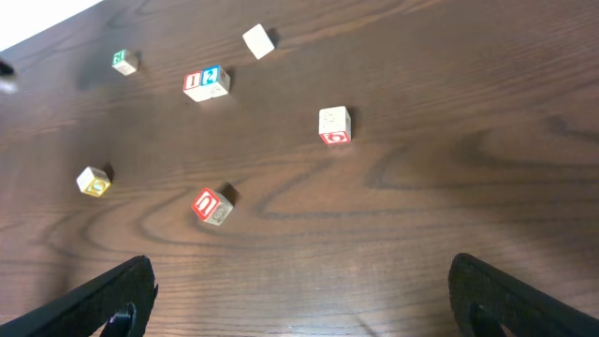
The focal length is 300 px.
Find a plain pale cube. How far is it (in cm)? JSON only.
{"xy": [256, 38], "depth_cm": 42.7}
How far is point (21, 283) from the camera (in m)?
0.473
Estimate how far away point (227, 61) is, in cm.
47.0
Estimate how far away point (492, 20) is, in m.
0.333
